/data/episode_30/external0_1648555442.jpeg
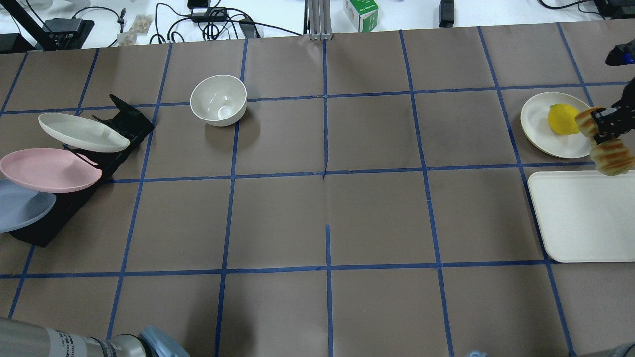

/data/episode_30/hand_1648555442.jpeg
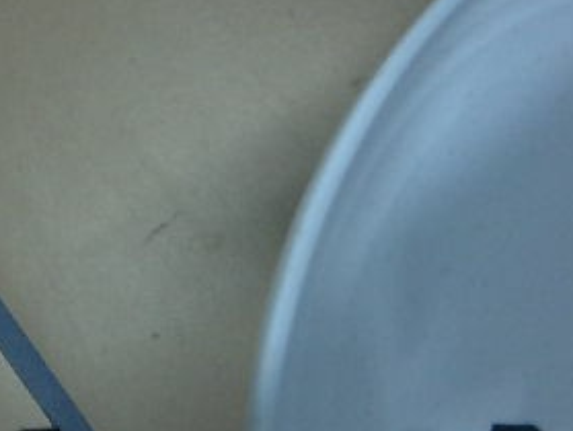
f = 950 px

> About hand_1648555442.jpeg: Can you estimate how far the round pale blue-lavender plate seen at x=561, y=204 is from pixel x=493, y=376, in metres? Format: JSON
{"answer_m": 0.037}
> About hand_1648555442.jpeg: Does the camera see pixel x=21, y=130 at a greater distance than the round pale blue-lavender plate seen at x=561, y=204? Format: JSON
{"answer": true}
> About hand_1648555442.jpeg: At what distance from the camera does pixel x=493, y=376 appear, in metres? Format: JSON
{"answer_m": 0.198}
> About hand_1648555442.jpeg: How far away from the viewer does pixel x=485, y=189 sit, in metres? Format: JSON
{"answer_m": 0.187}
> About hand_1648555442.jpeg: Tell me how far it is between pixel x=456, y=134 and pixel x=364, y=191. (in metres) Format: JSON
{"answer_m": 0.026}
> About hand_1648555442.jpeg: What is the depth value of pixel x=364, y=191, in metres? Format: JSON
{"answer_m": 0.162}
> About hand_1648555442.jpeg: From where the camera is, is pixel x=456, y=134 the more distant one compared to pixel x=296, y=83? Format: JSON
{"answer": false}
